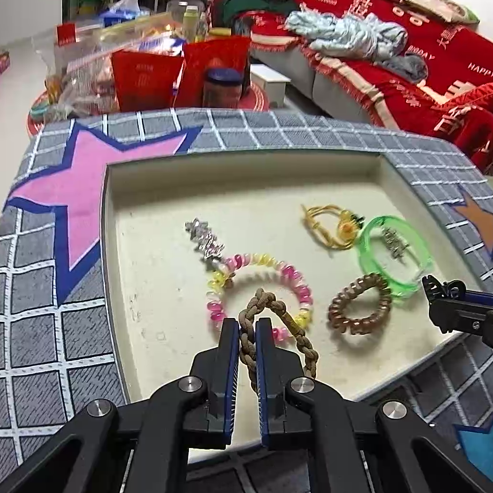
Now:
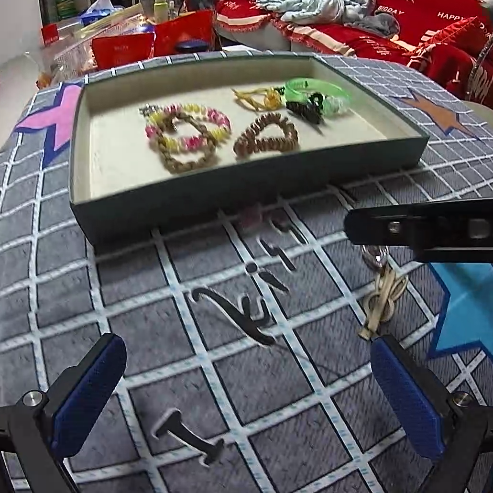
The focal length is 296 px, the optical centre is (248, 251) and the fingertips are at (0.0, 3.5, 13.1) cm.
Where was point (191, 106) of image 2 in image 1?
[262, 258]
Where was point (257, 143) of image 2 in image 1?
[350, 323]
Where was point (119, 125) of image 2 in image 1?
[158, 241]
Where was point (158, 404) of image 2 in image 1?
out of view
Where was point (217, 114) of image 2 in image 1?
[294, 275]
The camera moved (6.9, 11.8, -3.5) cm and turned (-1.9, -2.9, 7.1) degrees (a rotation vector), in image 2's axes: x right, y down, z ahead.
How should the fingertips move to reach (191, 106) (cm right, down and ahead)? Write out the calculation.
Same point in image 1: (262, 258)
Lens distortion: too large to triangulate
Estimated depth ≈ 24.5 cm
Right of the camera ≈ -5.2 cm
Down from the camera ≈ -13.3 cm
From the fingertips = (right, down, depth) − fingertips = (-5.2, -13.3, 24.5) − (0.0, 3.5, 13.1) = (-5.2, -16.8, 11.4) cm
If I closed now, would that point be between the fingertips? no
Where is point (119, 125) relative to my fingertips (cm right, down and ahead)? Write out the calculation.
Same point in image 1: (158, 241)
Lens distortion: too large to triangulate
Estimated depth ≈ 25.1 cm
Right of the camera ≈ -12.6 cm
Down from the camera ≈ -12.4 cm
From the fingertips = (right, down, depth) − fingertips = (-12.6, -12.4, 25.1) − (0.0, 3.5, 13.1) = (-12.6, -15.9, 12.0) cm
If I closed now, would that point be between the fingertips? no
